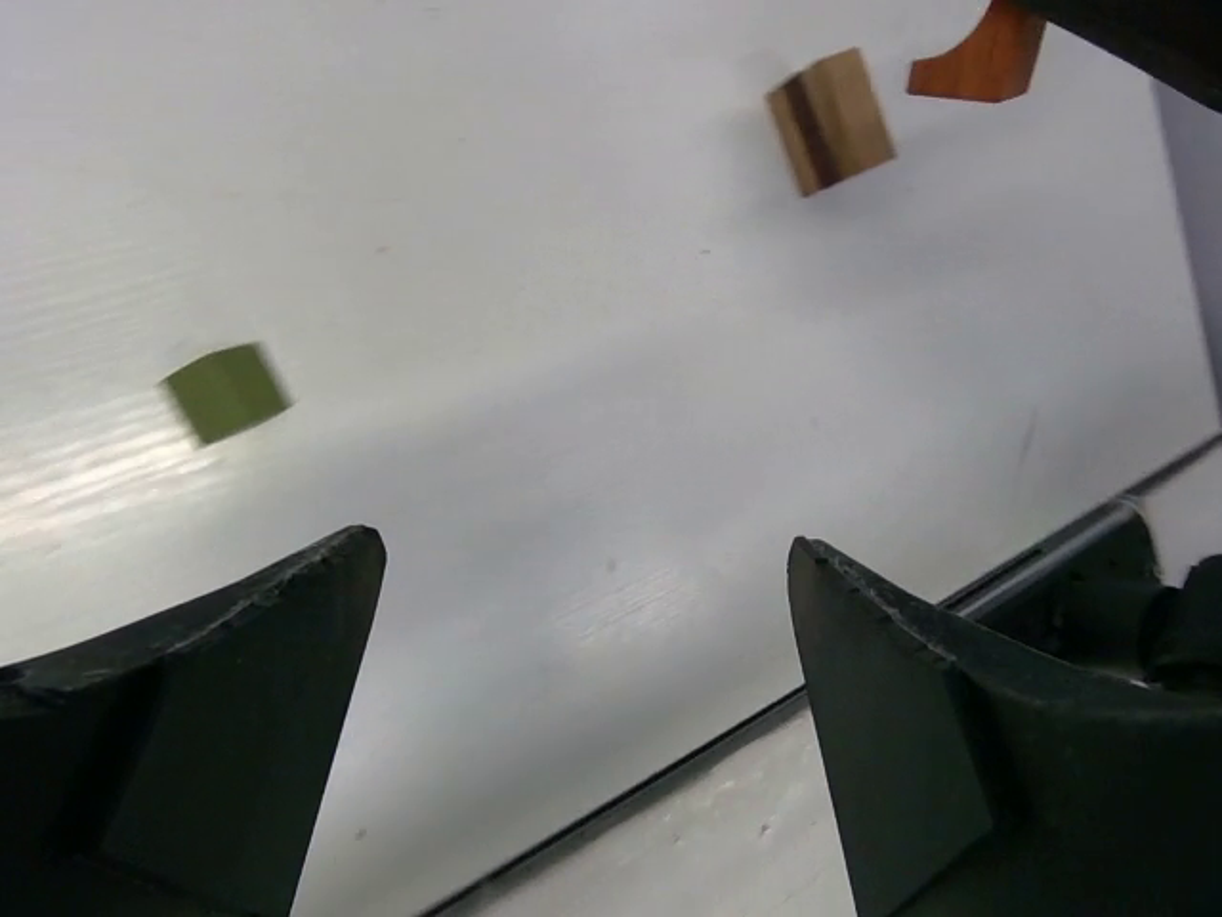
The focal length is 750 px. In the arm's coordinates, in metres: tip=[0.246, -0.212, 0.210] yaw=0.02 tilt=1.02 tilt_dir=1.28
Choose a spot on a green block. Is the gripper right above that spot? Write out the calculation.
Green block: pixel (226, 392)
Spot straight below the gripper: (395, 529)
Gap right in the picture ≈ -0.067 m
Gap up in the picture ≈ 0.052 m
Picture right, in the arm's axes = (cos(yaw), sin(yaw)) = (cos(0.02), sin(0.02)) = (1.000, 0.020)
Picture up, in the arm's axes = (-sin(yaw), cos(yaw)) = (-0.020, 1.000)
Move = gap right × picture right + gap up × picture up = -0.067 × (1.000, 0.020) + 0.052 × (-0.020, 1.000) = (-0.068, 0.051) m
Target = tip + move = (0.246, -0.212) + (-0.068, 0.051) = (0.178, -0.161) m
Distance to move = √((-0.068)² + 0.051²) = 0.085 m
Lined up (within 0.02 m)? 0.085 ≥ 0.02, so no
